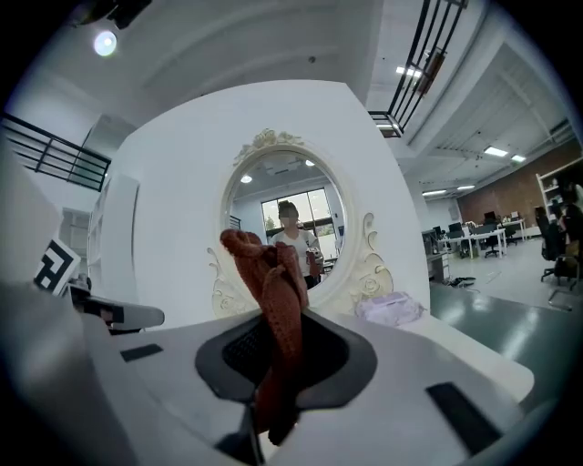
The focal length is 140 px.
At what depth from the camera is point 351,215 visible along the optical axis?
0.41 metres

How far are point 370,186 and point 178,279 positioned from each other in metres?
0.89

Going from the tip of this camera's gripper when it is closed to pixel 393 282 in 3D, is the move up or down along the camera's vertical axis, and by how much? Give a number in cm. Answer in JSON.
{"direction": "down", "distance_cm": 9.9}

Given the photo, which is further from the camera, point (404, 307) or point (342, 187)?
point (342, 187)

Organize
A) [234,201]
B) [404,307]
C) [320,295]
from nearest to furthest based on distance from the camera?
[404,307], [320,295], [234,201]

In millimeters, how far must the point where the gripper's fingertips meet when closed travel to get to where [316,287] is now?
346

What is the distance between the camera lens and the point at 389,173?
1.442ft

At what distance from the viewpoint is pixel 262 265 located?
3.84 inches

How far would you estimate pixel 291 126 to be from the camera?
1.685 ft

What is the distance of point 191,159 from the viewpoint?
23.10 inches

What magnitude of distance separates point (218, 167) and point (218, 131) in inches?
10.50

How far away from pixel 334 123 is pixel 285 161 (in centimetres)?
29.2

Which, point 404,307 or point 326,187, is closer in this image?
point 404,307

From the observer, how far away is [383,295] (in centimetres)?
36.0

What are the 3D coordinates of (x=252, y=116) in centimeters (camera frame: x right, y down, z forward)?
(-20.2, -61.4, 56.3)

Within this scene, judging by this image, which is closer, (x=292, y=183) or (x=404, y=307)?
(x=404, y=307)

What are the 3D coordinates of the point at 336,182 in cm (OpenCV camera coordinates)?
(15.0, -18.0, 43.4)

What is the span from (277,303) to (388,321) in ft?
1.14

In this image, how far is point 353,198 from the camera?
41.5 cm

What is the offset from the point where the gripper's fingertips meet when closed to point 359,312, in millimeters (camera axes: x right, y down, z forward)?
(197, 164, 230)

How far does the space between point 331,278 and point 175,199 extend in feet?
2.64

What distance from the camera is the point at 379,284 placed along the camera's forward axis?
372 mm

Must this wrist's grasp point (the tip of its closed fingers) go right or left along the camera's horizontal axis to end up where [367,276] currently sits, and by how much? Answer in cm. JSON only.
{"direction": "right", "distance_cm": 24.1}

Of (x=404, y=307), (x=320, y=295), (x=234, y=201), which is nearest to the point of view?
(x=404, y=307)

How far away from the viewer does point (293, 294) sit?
9.4 centimetres

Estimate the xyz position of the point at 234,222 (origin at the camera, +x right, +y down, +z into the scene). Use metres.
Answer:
(-0.232, -0.054, 0.529)

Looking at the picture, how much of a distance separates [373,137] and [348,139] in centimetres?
12.7
